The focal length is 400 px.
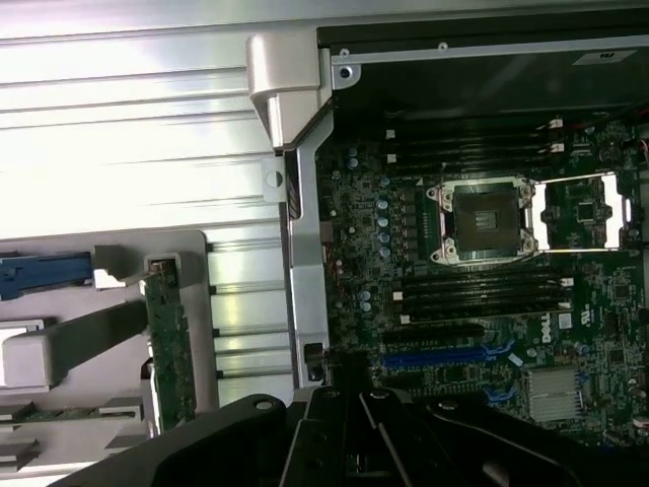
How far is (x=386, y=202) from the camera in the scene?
1.122ft

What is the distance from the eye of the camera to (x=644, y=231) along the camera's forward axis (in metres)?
0.356

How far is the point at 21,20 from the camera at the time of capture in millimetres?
358

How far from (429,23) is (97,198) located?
31.7 centimetres

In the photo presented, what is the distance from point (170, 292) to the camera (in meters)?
0.313

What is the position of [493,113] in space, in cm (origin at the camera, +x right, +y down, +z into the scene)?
(14.6, -11.6, 34.0)

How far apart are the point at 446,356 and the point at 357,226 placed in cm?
13.8

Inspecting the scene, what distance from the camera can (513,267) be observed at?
351mm

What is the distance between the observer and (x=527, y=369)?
1.164 ft

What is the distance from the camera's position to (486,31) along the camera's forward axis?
19.9cm

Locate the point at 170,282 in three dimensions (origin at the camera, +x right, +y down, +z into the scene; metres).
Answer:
(-0.121, 0.027, 0.315)

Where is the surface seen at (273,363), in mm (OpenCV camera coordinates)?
(-47, 107, 370)

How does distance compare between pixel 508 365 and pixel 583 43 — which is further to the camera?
pixel 508 365

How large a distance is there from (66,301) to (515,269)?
0.406 metres

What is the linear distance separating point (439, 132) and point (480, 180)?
2.16 inches

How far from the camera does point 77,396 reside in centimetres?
36.3

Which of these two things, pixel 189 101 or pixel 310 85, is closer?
pixel 310 85

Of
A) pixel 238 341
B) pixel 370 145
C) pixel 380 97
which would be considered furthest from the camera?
pixel 238 341

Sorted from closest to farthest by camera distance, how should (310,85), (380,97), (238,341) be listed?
(310,85) → (380,97) → (238,341)

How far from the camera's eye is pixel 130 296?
36.1 cm

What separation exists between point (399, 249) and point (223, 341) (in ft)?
0.594

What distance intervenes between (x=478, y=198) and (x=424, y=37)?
7.25 inches

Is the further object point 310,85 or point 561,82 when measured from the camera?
point 561,82
